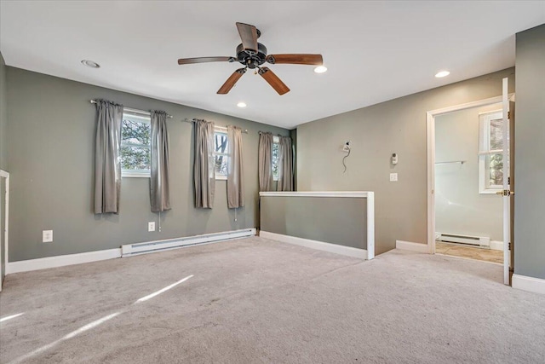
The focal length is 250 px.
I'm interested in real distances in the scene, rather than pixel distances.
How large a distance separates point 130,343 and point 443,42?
3647 millimetres

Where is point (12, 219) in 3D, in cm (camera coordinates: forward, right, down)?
(296, -308, 44)

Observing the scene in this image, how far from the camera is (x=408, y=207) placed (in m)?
3.90

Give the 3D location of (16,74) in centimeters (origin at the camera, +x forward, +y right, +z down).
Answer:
(303, -310, -130)

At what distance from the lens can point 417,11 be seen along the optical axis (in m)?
2.07

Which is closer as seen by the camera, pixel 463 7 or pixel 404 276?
pixel 463 7

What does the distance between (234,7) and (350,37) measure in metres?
1.15

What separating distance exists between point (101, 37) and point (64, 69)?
43.8 inches

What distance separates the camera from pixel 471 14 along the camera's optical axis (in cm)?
212

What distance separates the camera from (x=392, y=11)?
6.80ft

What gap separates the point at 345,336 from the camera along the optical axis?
5.24ft

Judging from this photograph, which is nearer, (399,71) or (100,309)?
(100,309)

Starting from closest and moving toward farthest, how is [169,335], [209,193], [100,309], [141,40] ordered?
[169,335] → [100,309] → [141,40] → [209,193]

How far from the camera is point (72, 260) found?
10.8 ft

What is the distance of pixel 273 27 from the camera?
2279mm

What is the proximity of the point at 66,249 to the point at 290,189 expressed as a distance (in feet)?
13.9

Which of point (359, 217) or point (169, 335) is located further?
point (359, 217)

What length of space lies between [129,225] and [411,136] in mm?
4549

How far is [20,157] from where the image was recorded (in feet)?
9.99

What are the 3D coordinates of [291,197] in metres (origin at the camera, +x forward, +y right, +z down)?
(4.60, 0.35, 0.28)

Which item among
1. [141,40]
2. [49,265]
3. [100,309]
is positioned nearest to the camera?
[100,309]

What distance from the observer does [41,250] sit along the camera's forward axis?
123 inches

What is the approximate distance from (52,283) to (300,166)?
180 inches
